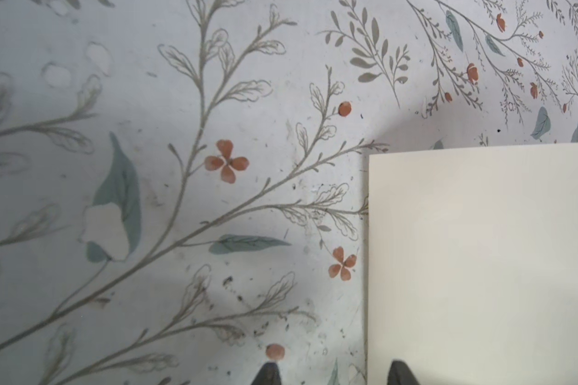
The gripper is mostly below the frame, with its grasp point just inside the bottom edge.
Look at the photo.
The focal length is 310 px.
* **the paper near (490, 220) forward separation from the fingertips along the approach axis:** 44 millimeters
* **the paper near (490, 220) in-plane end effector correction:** Right: 63 millimeters and up: 27 millimeters
